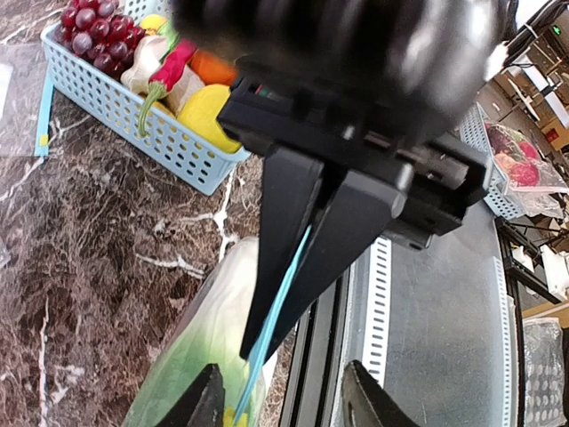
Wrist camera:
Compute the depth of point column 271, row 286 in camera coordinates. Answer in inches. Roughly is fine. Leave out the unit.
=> 4
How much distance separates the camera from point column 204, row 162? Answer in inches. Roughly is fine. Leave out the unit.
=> 11
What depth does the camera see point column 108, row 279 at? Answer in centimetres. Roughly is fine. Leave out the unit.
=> 25
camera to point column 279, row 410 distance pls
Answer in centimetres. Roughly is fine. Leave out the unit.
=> 25
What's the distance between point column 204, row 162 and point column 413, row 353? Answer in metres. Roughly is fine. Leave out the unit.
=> 0.35
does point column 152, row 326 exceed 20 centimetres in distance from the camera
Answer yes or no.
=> yes
